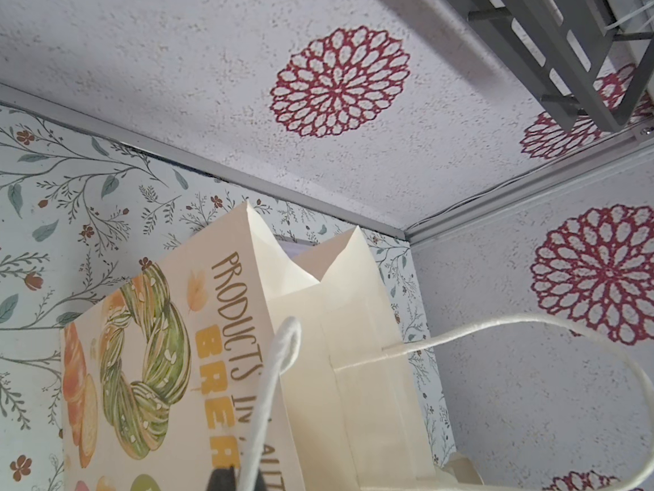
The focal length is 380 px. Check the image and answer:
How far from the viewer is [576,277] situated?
0.76m

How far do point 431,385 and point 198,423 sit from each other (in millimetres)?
668

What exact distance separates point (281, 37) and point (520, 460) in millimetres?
761

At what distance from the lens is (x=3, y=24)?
12.21 inches

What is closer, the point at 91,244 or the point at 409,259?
the point at 91,244

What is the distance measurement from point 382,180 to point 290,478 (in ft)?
2.09

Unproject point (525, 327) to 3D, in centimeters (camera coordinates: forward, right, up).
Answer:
(79.2, 34.6, -14.4)

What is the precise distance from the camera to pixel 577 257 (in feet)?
2.52

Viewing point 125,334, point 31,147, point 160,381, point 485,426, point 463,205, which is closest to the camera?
point 160,381

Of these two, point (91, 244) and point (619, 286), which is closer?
point (91, 244)

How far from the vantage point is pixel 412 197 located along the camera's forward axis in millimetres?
817

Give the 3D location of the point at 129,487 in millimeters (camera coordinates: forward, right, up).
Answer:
(195, -115, -134)

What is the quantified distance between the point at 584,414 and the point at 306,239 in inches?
20.64

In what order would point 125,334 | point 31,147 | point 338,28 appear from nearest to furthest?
1. point 125,334
2. point 31,147
3. point 338,28

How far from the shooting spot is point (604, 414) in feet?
2.31

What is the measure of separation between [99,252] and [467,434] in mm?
760

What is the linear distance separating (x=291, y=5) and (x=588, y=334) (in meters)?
0.39

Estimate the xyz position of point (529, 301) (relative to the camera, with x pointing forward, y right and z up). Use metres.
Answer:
(0.799, 0.354, -0.100)

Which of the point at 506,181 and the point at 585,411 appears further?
the point at 506,181

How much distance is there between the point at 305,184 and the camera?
68.2cm

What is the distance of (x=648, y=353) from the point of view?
2.266 ft

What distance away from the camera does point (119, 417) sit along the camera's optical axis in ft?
0.70

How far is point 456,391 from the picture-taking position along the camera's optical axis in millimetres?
841
